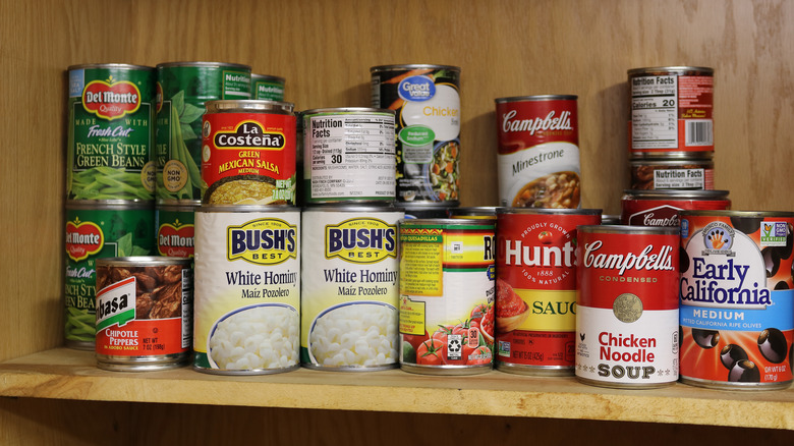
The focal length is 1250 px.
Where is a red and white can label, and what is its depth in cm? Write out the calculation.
Location: (628, 308)
Edges: (628, 232), (628, 385)
Span in the image = 385 - 232 = 153 px
Physical span ~ 10.2 cm
Distance = focal length * physical span / span in the image = 1250 * 10.2 / 153 = 83.3 cm
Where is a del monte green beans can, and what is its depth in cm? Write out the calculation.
Location: (187, 121)
Edges: (164, 202), (207, 62)
Span in the image = sqrt((207 - 164)**2 + (202 - 62)**2) = 146 px
Physical span ~ 11.0 cm
Distance = focal length * physical span / span in the image = 1250 * 11.0 / 146 = 94.2 cm
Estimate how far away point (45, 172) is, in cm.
96.5
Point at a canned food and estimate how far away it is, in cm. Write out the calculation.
Location: (246, 289)
Edges: (246, 373), (248, 206)
Span in the image = sqrt((248 - 246)**2 + (373 - 206)**2) = 167 px
Physical span ~ 11.7 cm
Distance = focal length * physical span / span in the image = 1250 * 11.7 / 167 = 87.6 cm
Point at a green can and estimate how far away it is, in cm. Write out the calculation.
Location: (94, 245)
Edges: (66, 345), (121, 201)
Span in the image = sqrt((121 - 66)**2 + (345 - 201)**2) = 154 px
Physical span ~ 12.0 cm
Distance = focal length * physical span / span in the image = 1250 * 12.0 / 154 = 97.4 cm
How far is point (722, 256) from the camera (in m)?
0.838
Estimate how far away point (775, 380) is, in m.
0.842
